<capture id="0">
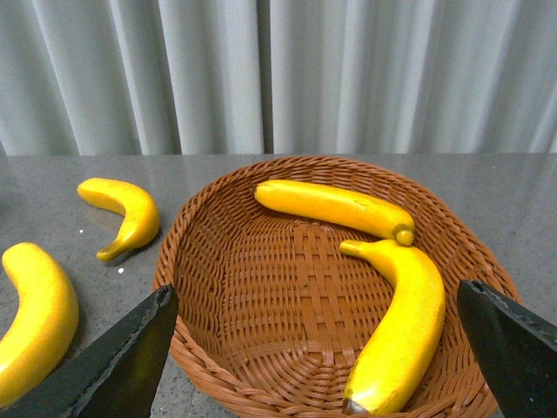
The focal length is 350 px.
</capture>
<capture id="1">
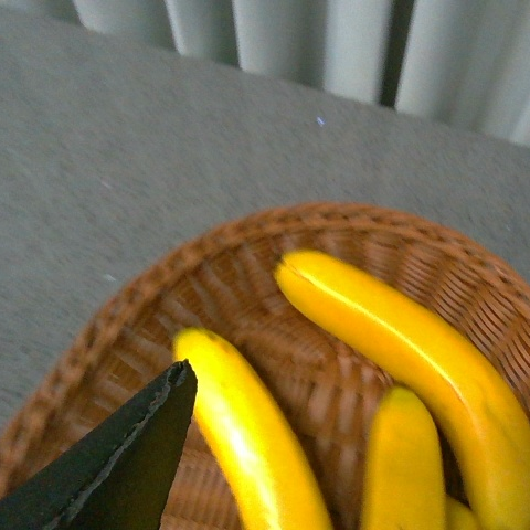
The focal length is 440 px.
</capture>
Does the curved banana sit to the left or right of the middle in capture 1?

Right

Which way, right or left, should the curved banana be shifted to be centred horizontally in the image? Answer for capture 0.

Right

